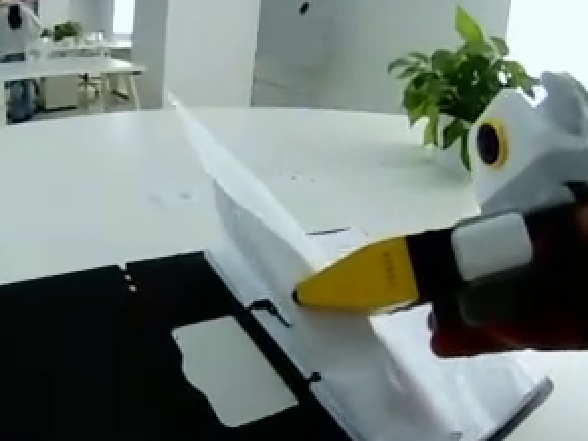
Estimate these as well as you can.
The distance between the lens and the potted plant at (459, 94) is 872 mm.
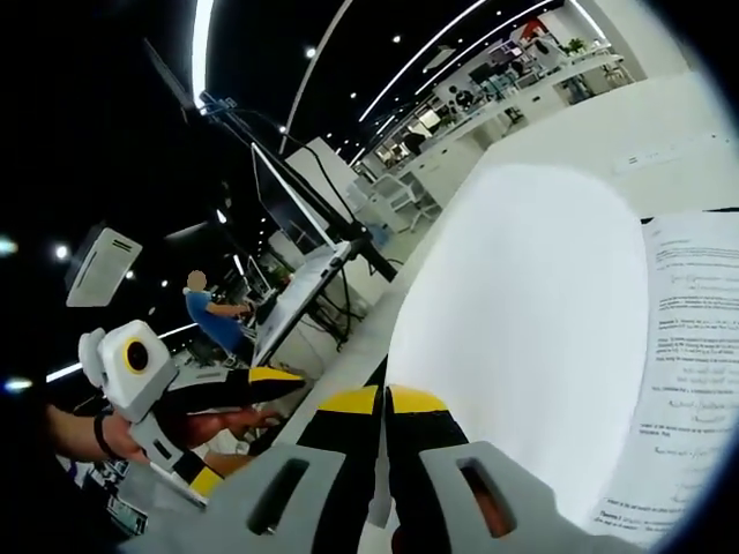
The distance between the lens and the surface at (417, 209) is 3178 mm.
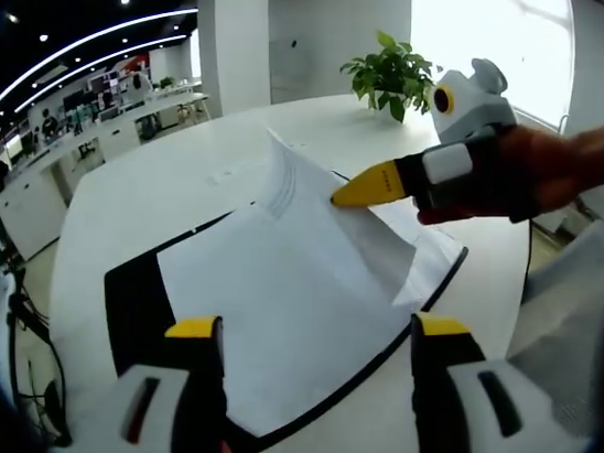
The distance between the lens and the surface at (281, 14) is 2399 mm.
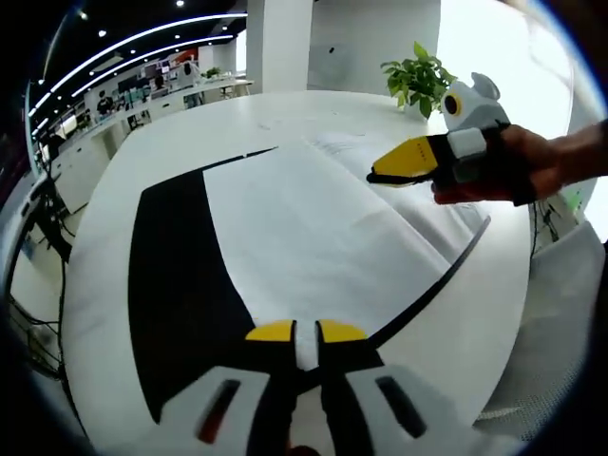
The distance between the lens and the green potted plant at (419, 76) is 559 mm.
